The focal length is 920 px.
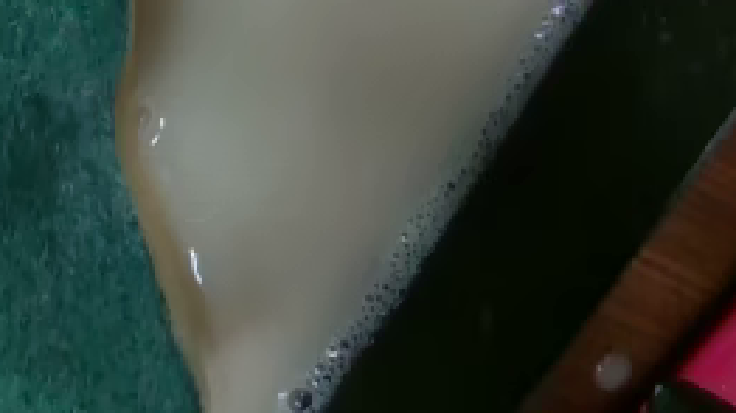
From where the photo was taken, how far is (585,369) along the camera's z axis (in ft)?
0.62

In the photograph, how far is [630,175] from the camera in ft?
0.44

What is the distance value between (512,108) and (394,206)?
25 millimetres

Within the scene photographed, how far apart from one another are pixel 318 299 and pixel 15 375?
0.179 feet

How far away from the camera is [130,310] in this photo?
139 mm

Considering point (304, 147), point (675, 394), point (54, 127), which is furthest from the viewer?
point (304, 147)

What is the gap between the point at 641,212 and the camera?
130mm

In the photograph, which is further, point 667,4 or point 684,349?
point 684,349

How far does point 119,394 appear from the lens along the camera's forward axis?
0.14 meters

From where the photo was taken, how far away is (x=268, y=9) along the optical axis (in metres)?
0.14

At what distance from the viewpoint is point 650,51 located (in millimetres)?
138

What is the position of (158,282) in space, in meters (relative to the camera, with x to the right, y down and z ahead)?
(-0.033, 0.012, 0.141)

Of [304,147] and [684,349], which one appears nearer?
[304,147]

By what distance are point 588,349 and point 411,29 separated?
0.07 meters

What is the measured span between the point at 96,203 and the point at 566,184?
0.226 feet

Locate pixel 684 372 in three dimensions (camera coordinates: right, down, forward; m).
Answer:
(0.059, 0.031, 0.195)

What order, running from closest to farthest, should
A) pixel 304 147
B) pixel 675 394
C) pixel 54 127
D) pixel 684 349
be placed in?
pixel 675 394 → pixel 54 127 → pixel 304 147 → pixel 684 349

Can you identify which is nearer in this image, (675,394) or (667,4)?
(675,394)

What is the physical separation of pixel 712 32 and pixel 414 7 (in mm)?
42

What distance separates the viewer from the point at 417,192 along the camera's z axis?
16.1 centimetres

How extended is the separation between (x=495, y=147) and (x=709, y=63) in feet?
0.13

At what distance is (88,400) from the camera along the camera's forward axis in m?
0.14

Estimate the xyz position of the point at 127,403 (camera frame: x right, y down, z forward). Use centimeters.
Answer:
(-3.8, 3.1, 14.2)
